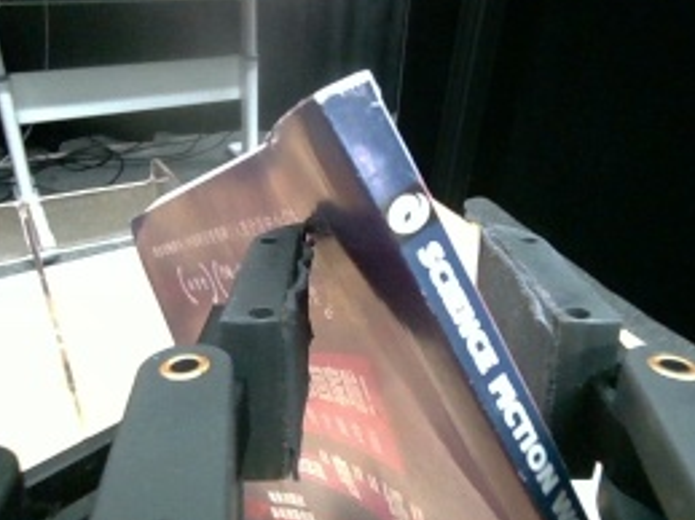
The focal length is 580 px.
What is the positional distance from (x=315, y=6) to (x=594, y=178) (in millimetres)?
1337

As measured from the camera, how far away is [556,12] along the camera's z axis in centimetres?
137.6

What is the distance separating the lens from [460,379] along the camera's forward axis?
0.074 m

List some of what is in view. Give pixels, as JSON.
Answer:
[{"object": "book", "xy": [358, 226]}]

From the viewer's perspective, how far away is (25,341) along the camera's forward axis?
1.373 ft

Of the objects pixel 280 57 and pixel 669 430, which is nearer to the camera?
pixel 669 430

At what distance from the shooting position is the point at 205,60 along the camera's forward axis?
1873mm

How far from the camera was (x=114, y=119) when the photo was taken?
209.4 cm

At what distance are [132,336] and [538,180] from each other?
1316mm

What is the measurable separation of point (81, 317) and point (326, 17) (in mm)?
2071

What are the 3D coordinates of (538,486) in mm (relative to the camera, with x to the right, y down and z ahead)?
(24, 29, 75)

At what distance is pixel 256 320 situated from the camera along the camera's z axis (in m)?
0.075

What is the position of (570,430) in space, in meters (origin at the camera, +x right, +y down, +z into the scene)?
(0.031, 0.023, 0.081)

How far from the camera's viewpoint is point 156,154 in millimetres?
2087

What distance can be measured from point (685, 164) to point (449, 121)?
1.864ft

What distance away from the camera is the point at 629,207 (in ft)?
4.354

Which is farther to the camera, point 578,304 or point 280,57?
point 280,57
